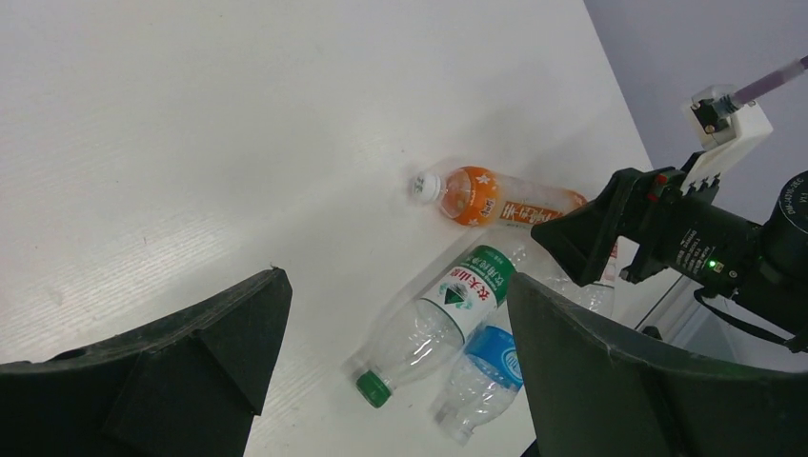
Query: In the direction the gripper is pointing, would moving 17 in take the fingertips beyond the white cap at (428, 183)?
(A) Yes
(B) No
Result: A
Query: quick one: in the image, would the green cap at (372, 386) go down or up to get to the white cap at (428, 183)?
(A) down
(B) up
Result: B
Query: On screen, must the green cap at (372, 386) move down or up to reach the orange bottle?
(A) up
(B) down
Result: A
